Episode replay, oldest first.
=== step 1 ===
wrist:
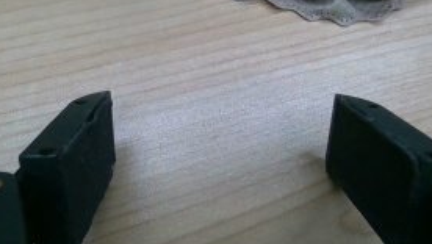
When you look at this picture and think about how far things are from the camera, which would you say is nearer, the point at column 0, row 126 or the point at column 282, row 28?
the point at column 0, row 126
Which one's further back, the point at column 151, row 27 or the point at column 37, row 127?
the point at column 151, row 27
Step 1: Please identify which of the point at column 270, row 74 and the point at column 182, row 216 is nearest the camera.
the point at column 182, row 216
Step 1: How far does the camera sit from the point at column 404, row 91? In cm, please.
approximately 12.3 centimetres
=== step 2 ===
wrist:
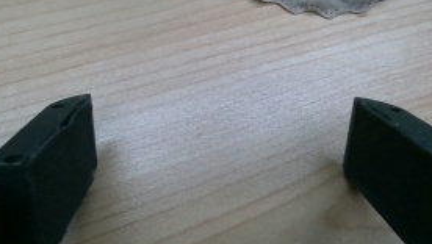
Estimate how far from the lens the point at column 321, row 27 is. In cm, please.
approximately 13.0 centimetres
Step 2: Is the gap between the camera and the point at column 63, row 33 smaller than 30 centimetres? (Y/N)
Y
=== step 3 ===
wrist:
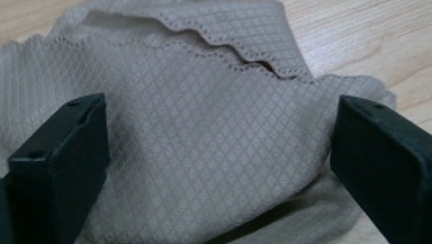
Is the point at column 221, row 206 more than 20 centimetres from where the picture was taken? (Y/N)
N
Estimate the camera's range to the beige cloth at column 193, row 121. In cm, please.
approximately 10.1 centimetres
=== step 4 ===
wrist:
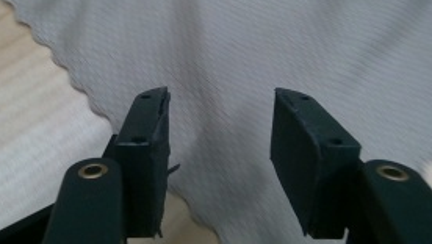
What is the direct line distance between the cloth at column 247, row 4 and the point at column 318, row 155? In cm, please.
approximately 9.9 centimetres
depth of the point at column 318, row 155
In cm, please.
approximately 7.6 centimetres
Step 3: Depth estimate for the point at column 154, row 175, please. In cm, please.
approximately 9.4 centimetres
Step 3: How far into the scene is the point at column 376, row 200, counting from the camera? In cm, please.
approximately 8.1 centimetres
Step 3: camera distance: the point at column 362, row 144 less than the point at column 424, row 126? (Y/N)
Y
